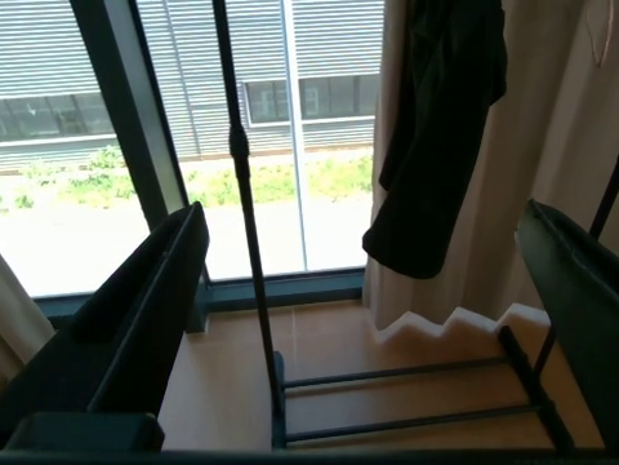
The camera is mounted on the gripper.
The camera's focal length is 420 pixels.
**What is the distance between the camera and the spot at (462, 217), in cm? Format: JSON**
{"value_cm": 115.9}

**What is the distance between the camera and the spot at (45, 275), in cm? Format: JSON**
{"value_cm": 145.4}

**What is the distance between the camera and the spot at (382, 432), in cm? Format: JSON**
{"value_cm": 114.4}

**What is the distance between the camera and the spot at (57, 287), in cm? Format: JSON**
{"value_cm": 148.7}

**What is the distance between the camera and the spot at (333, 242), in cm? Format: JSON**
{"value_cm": 146.5}

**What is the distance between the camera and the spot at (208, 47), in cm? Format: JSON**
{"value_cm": 109.5}

